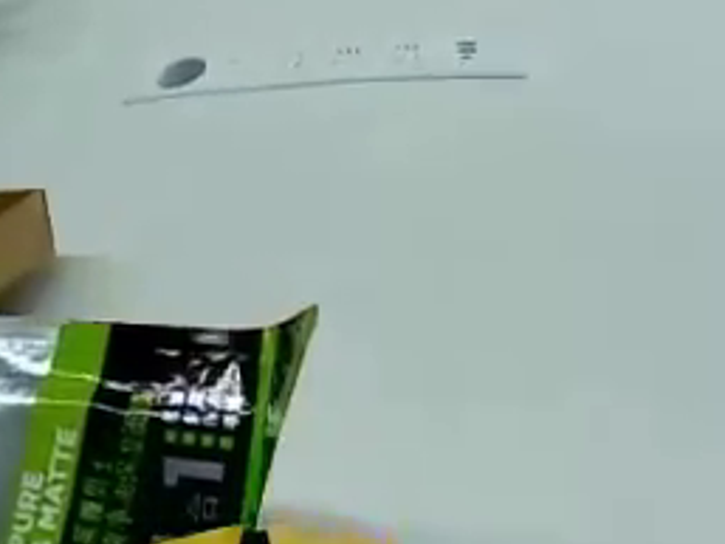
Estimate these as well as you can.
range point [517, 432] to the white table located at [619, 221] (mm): 125
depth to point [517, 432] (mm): 218
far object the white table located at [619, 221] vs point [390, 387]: white table located at [619, 221]
